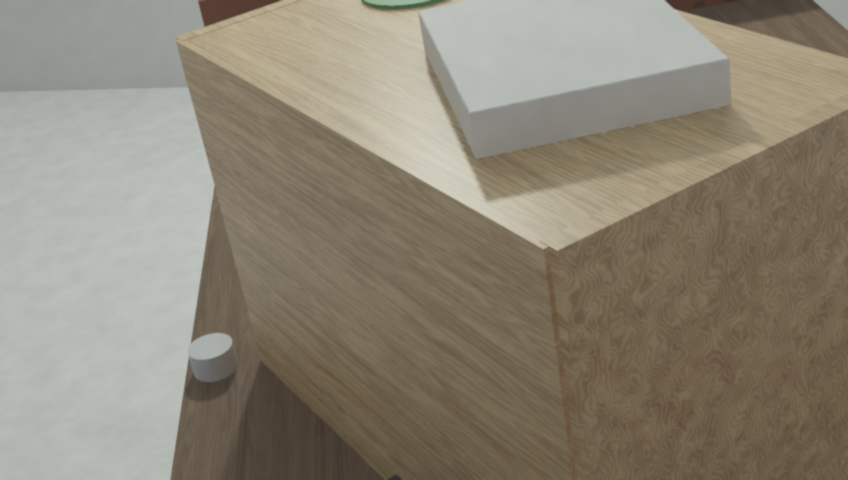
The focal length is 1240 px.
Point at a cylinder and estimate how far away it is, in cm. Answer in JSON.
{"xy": [213, 357], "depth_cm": 117.2}
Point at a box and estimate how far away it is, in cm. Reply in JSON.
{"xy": [568, 68], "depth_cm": 77.3}
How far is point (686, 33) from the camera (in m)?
0.793
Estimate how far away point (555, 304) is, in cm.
66.8
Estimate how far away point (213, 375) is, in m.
1.181
